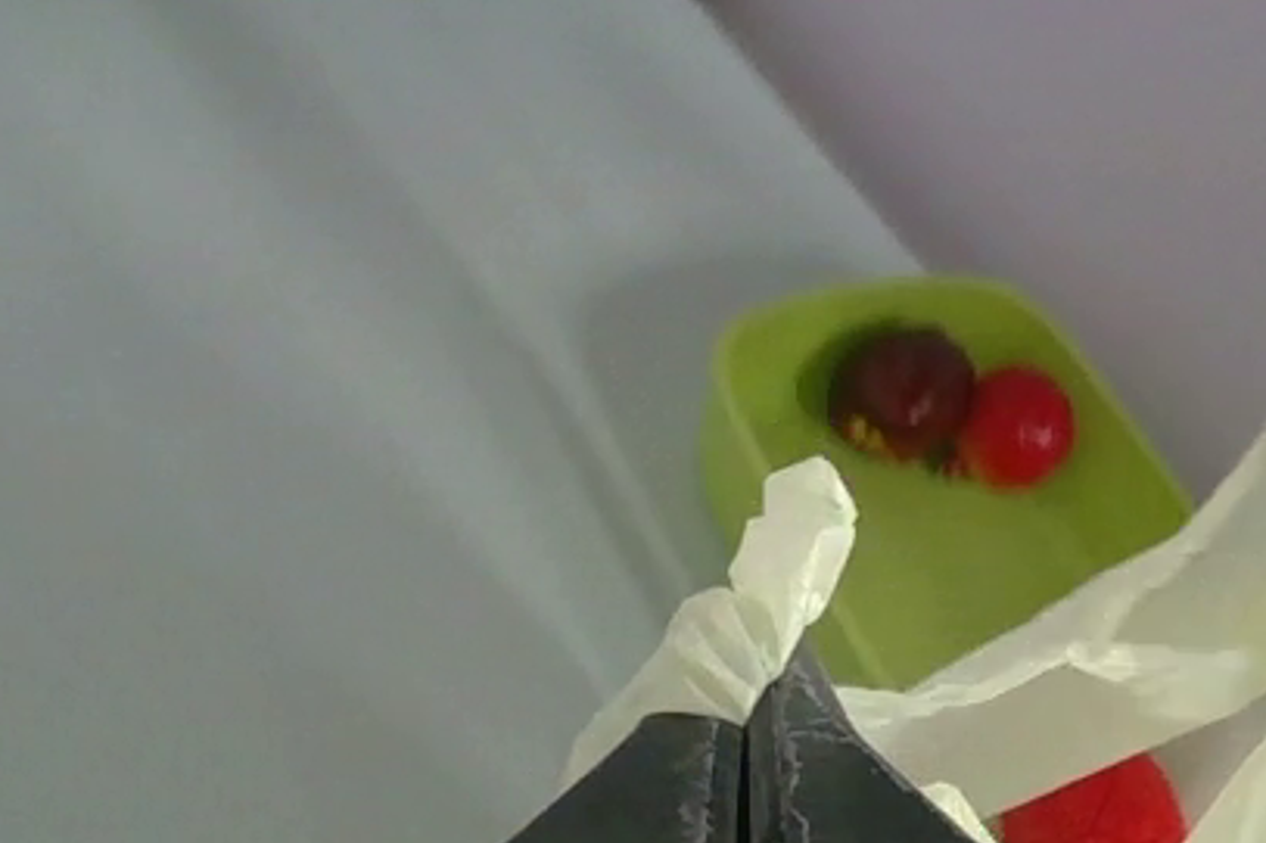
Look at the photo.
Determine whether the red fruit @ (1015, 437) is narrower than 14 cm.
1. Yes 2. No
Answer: 1.
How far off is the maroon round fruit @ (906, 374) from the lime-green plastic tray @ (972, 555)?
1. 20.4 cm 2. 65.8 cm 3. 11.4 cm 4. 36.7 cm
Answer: 3.
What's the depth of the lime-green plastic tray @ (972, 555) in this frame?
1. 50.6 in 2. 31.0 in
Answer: 2.
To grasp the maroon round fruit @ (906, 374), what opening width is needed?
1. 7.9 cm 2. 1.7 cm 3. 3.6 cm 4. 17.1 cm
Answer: 1.
